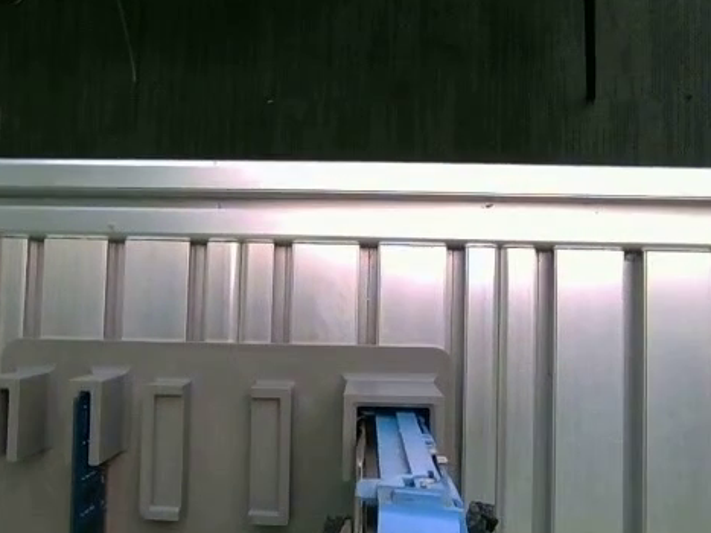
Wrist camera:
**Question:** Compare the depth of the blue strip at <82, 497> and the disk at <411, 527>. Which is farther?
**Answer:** The blue strip.

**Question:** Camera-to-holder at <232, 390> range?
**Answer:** 263 mm.

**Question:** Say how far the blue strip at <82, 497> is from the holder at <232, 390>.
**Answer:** 73 mm.

